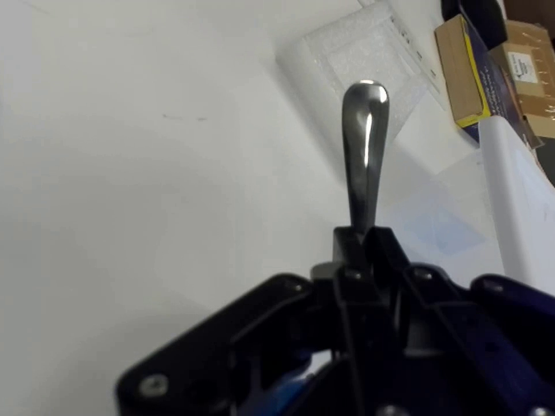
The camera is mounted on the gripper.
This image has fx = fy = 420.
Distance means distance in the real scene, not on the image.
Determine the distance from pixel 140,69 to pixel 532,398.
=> 23.2 cm.
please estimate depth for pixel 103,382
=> 17.4 cm.
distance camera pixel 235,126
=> 28.1 cm.
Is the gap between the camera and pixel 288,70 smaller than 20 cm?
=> No.
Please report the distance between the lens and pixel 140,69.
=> 23.7 cm.
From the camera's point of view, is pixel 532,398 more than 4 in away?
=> No.
